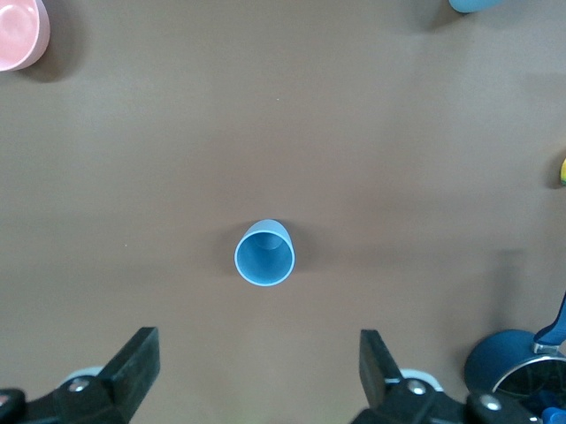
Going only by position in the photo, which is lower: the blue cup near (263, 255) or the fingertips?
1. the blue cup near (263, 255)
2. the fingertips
2
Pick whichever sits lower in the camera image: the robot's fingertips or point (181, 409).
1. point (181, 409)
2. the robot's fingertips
1
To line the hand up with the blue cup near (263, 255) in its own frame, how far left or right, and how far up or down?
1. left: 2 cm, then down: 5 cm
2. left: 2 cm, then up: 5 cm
1
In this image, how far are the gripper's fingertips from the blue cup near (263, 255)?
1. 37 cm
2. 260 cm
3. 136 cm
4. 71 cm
1
